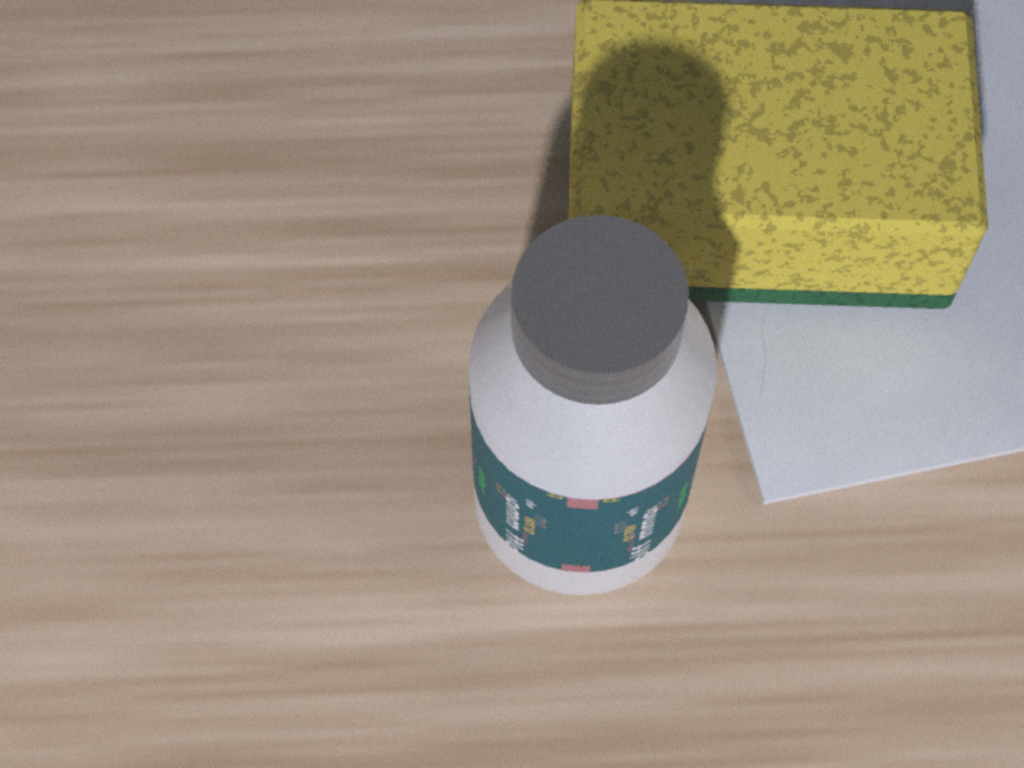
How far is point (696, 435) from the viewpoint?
34.3 cm

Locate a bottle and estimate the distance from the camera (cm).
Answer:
[588, 406], 32.6 cm

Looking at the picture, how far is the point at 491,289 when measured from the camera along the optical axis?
1.398 feet

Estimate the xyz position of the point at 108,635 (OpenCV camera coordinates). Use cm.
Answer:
(-8.4, 5.2, 39.3)

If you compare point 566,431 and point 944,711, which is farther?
point 944,711

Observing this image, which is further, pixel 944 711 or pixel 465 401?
pixel 465 401

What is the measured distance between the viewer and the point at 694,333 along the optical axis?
0.34 m

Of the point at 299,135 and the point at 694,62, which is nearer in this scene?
the point at 694,62

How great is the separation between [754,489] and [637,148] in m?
0.08

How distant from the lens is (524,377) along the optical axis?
32.9 cm

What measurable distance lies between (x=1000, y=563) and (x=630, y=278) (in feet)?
0.42

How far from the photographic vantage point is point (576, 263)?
0.32 metres

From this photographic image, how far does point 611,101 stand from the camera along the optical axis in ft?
1.31

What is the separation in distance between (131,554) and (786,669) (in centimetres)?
13.9

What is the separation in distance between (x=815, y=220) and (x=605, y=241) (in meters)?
0.08

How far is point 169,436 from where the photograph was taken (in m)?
0.41

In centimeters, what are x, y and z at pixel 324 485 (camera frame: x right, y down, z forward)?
(-4.0, 2.2, 40.6)

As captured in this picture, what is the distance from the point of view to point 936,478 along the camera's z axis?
1.337 feet
